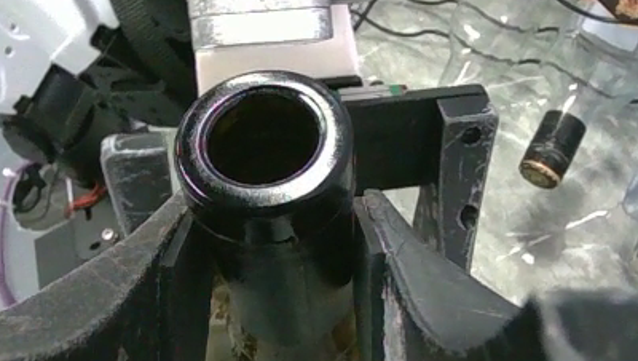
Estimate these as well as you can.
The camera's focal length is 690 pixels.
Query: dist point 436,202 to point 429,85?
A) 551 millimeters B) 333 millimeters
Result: B) 333 millimeters
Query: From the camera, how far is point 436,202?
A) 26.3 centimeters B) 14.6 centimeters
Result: A) 26.3 centimeters
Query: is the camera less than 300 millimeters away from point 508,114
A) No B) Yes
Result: A) No
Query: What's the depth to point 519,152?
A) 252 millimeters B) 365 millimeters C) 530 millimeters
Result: C) 530 millimeters
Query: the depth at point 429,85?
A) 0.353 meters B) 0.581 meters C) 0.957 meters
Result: B) 0.581 meters
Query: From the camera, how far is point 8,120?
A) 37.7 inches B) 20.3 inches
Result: B) 20.3 inches
